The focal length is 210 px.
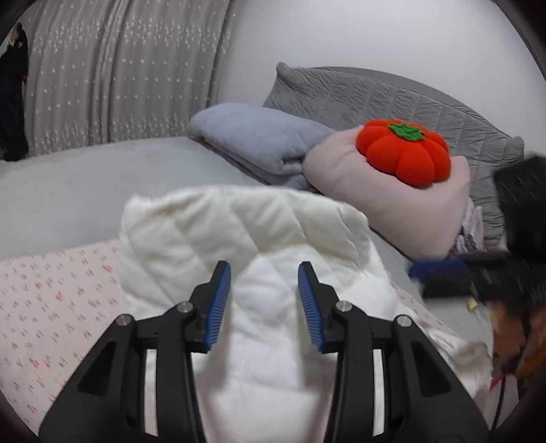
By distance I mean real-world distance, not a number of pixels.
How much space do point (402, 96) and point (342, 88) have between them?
13.96 inches

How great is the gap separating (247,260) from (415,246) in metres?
0.525

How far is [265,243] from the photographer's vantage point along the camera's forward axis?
0.145 metres

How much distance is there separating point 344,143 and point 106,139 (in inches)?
70.87

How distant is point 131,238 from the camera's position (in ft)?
0.451

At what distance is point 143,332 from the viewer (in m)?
0.066

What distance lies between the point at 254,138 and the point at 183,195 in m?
0.692

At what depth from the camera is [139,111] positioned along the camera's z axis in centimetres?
138.0

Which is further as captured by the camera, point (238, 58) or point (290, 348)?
point (238, 58)

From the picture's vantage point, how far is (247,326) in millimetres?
115

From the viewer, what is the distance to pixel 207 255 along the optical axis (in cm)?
14.0

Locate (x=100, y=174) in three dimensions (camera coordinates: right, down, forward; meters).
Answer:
(-0.595, -0.156, 0.580)

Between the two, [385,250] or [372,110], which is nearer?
[385,250]

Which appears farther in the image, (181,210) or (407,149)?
(407,149)

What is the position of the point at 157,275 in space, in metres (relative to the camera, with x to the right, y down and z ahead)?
(-0.076, 0.041, 0.132)

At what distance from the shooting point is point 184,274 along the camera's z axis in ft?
0.439

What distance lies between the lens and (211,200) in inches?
5.84

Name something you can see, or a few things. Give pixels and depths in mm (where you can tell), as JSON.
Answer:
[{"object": "red pumpkin cushion", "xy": [403, 150], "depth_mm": 505}, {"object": "folded grey-blue blanket", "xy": [259, 136], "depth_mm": 767}, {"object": "white quilted garment", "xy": [273, 232], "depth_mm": 145}, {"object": "pink floral cloth", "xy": [51, 290]}, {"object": "pink pillow", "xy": [392, 204], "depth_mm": 513}, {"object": "grey quilted pillow", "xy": [375, 95], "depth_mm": 872}]
